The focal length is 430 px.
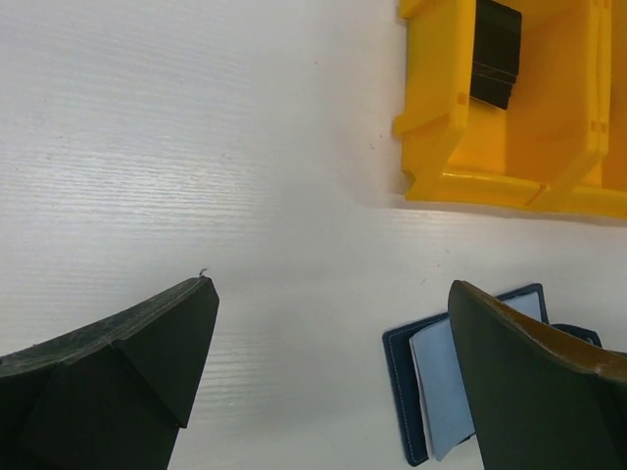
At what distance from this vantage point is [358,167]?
0.301m

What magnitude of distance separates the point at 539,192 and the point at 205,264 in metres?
0.242

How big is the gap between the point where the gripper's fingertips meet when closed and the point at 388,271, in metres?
0.167

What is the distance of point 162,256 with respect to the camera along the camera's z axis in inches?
10.14

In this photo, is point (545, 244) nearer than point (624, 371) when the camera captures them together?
No

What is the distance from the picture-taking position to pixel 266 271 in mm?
279

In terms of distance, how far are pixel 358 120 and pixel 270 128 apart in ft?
0.210

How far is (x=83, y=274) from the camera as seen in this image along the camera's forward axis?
9.62 inches

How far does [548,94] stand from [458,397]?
0.240m

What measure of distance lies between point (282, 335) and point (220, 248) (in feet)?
0.229

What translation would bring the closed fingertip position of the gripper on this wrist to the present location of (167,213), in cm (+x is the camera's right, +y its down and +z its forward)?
(-9.3, -3.1, 11.0)

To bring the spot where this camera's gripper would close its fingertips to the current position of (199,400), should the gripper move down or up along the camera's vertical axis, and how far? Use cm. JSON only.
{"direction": "down", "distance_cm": 8.3}

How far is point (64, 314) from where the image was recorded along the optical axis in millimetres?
241

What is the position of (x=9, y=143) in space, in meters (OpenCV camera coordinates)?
(-0.160, -0.048, 0.234)

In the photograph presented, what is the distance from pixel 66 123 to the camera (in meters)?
0.243

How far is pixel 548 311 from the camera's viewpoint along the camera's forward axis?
0.362 metres

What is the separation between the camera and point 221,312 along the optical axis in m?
0.268

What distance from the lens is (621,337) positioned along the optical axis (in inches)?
15.47

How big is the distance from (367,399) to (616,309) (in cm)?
27.7

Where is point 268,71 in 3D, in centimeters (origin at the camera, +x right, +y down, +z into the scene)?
(-2.9, -10.6, 28.1)

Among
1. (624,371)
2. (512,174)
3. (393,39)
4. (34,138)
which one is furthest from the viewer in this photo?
(512,174)

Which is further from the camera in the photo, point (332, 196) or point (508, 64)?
point (508, 64)

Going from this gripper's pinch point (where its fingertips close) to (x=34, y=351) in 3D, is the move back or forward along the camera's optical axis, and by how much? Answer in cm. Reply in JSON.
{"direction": "back", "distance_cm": 6.3}

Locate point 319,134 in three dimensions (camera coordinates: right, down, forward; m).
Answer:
(0.005, -0.069, 0.292)

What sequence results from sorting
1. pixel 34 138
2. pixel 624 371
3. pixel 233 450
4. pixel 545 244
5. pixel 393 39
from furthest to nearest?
pixel 545 244 → pixel 393 39 → pixel 233 450 → pixel 34 138 → pixel 624 371

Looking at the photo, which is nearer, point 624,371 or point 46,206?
point 624,371

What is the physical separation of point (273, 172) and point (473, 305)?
0.620 feet
